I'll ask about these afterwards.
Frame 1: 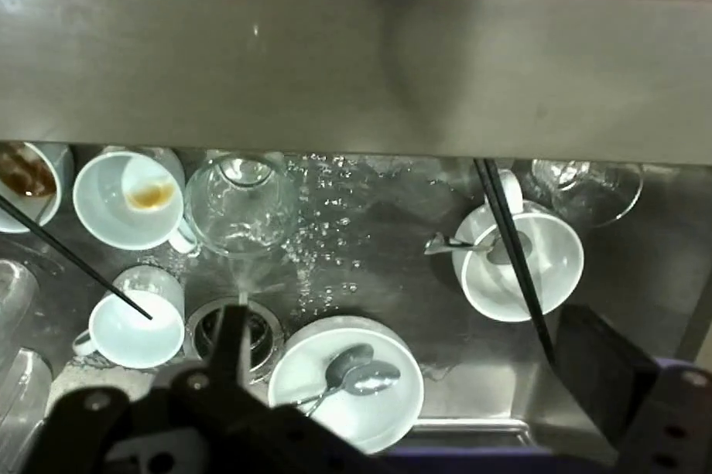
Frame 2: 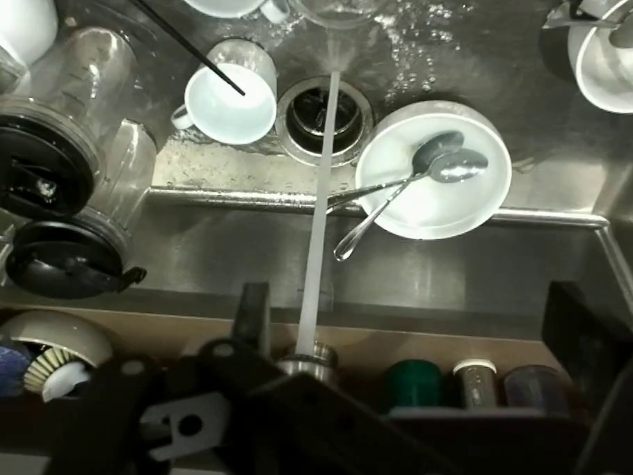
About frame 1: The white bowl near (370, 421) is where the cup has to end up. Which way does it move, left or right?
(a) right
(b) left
(a) right
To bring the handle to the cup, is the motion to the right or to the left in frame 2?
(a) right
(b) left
(b) left
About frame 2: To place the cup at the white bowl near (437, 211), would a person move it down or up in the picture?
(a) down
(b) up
(a) down
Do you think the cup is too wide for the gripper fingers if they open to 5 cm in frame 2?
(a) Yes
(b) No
(a) Yes
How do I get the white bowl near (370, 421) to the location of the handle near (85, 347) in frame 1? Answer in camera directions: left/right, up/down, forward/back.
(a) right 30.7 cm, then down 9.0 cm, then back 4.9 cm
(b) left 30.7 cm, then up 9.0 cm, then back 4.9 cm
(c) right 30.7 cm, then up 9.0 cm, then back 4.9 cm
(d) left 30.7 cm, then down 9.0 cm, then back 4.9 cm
(b) left 30.7 cm, then up 9.0 cm, then back 4.9 cm
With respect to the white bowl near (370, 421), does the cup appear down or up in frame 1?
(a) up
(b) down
(a) up
